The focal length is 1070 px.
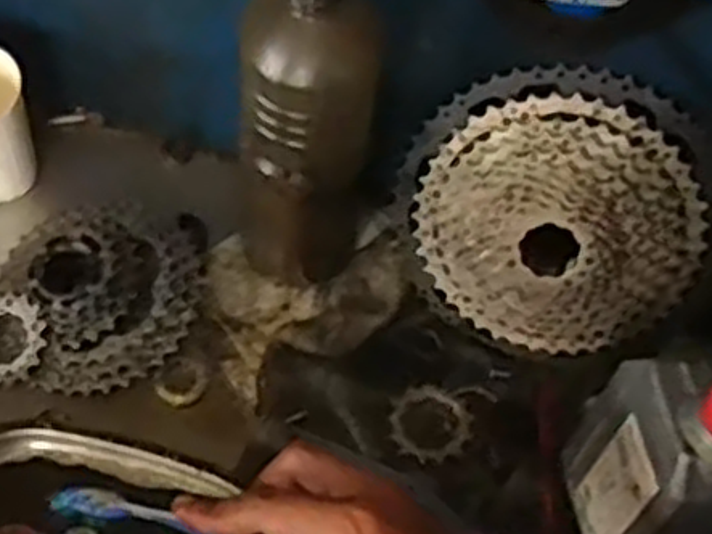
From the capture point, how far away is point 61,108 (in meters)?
0.757

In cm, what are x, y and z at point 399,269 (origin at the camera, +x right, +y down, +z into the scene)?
(2.8, 0.1, 70.7)

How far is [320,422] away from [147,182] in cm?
23.1

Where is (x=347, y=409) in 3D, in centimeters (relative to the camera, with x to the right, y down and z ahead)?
(-0.5, 8.7, 65.6)

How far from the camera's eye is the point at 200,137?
758 millimetres

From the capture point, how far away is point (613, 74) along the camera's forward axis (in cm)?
60.6

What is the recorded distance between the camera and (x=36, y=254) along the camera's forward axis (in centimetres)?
67.3

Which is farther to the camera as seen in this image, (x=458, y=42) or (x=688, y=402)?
(x=458, y=42)

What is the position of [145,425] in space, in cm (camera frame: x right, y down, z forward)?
(-13.0, 9.8, 65.3)

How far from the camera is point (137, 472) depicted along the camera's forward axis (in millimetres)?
621

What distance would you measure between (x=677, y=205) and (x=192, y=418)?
31.5 centimetres

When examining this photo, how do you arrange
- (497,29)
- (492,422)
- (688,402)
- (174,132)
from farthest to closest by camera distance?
1. (174,132)
2. (492,422)
3. (497,29)
4. (688,402)

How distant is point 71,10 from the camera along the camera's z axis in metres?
0.680

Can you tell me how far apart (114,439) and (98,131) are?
0.799ft

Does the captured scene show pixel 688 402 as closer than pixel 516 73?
Yes

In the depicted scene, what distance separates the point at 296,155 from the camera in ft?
1.880

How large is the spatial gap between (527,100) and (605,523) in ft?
0.784

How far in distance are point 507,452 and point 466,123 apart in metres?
0.203

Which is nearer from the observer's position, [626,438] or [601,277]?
[626,438]

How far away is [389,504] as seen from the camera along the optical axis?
48.9cm

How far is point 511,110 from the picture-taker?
0.628 m

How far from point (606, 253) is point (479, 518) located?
0.169m

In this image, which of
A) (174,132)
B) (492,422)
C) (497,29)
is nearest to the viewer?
(497,29)
